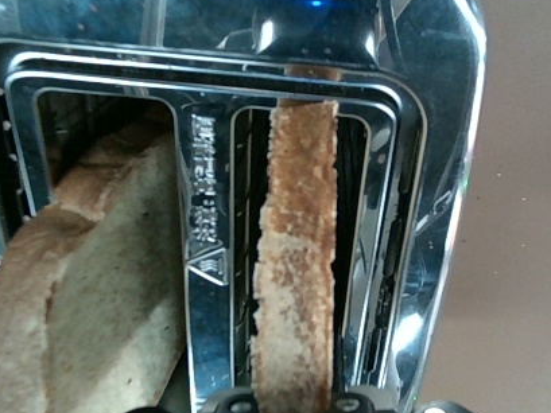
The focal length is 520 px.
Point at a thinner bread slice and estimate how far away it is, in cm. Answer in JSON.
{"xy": [297, 272], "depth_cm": 12.3}
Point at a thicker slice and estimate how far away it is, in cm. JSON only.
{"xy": [81, 296], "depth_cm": 13.6}
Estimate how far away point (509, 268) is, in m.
0.388
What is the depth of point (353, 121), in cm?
14.2
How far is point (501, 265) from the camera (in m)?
0.387
